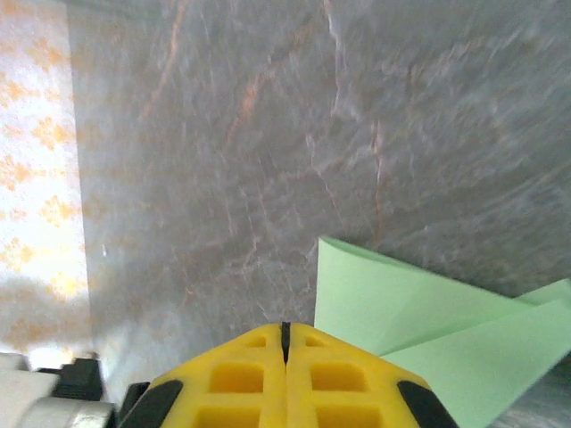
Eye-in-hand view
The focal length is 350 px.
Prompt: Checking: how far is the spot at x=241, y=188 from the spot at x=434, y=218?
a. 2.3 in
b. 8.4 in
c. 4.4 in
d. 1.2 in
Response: c

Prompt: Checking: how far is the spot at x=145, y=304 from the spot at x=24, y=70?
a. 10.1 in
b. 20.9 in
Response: b

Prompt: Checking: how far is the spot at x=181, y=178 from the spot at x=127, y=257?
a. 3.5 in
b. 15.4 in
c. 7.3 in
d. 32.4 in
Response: c

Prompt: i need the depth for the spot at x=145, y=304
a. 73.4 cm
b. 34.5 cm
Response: b

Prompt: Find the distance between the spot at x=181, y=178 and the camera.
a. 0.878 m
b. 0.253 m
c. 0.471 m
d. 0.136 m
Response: b

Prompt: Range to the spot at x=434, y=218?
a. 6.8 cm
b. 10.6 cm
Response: b

